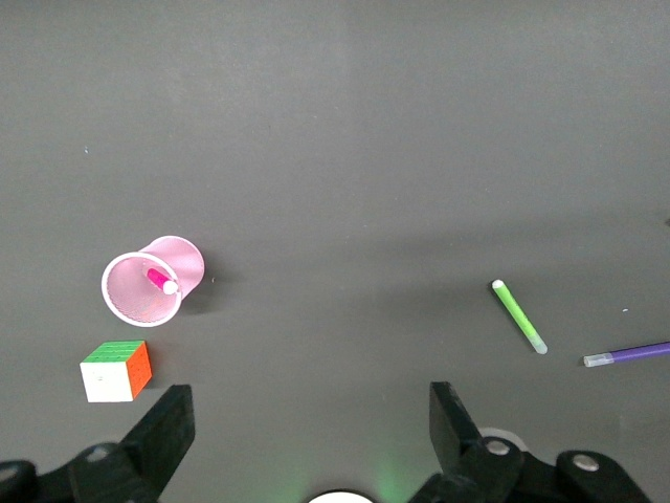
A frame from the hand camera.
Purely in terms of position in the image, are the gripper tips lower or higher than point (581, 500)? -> higher
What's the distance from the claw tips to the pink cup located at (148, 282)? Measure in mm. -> 434 millimetres
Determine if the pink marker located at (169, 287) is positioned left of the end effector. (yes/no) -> yes
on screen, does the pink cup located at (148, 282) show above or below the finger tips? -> above
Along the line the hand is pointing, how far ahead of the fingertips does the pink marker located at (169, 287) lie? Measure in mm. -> 279 millimetres
